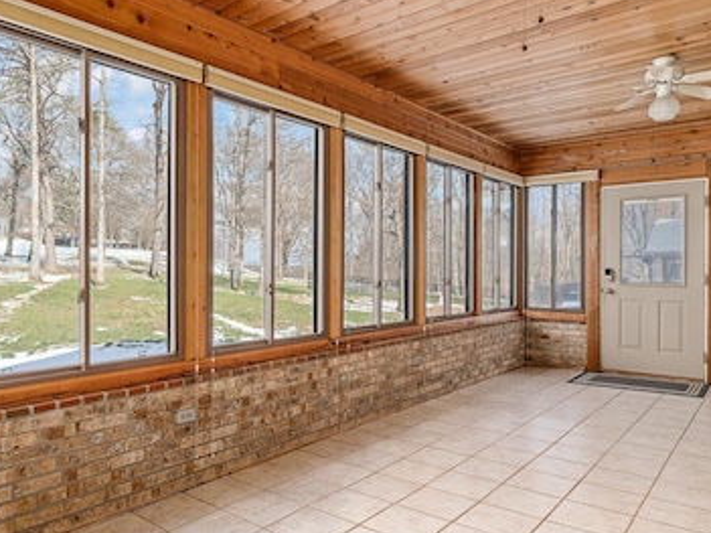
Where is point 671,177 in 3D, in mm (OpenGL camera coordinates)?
(3376, 972, -6621)

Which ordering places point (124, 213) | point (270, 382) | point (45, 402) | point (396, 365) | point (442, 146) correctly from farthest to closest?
point (442, 146) → point (396, 365) → point (270, 382) → point (124, 213) → point (45, 402)

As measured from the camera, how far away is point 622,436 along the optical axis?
14.8ft

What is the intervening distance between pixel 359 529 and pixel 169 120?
240cm

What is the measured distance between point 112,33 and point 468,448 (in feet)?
11.2

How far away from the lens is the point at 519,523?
2966 mm

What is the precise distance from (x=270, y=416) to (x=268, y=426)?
7 centimetres

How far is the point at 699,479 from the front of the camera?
3687 millimetres

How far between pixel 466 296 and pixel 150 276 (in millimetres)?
4044

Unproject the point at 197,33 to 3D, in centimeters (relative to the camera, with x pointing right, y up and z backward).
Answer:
(-94, 137, -328)

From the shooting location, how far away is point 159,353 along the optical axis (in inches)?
123

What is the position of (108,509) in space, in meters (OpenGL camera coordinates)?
(-1.25, -1.22, -2.78)

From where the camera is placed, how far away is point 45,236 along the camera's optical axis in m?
2.62

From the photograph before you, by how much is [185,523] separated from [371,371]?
2.18 m

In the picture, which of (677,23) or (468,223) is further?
(468,223)

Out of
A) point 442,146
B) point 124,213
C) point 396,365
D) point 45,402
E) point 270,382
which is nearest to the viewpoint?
point 45,402

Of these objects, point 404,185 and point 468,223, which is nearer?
point 404,185

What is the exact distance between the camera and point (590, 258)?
711 centimetres

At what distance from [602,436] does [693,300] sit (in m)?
2.87

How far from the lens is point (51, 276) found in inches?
104

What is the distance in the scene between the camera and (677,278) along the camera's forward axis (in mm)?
6673

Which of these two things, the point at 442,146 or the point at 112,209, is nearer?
the point at 112,209

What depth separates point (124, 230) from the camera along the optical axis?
298cm
